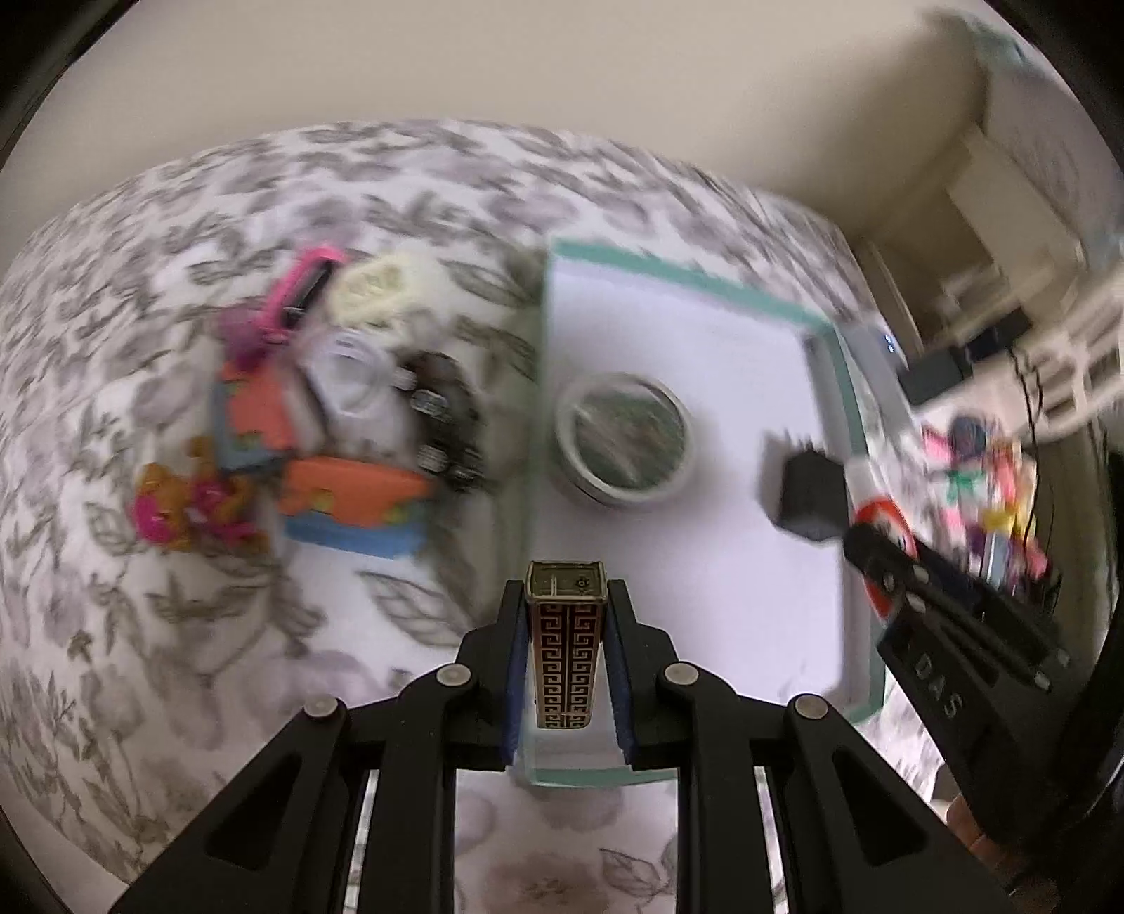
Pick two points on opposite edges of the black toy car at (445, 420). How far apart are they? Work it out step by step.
Physical size ≈ 2.7 cm
Opposite edges: (421, 427), (478, 411)
Apparent size = √((478 − 421)² + (427 − 411)²) = 59 px
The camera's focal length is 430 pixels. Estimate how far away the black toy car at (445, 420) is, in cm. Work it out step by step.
Distance = focal length × physical size / apparent size = 430 × 2.7 / 59 = 19.7 cm
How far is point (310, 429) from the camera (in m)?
0.201
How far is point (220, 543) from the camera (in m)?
0.172
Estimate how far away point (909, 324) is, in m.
0.380
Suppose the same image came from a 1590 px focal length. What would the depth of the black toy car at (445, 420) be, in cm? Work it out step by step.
Distance = focal length × physical size / apparent size = 1590 × 2.7 / 59 = 72.8 cm
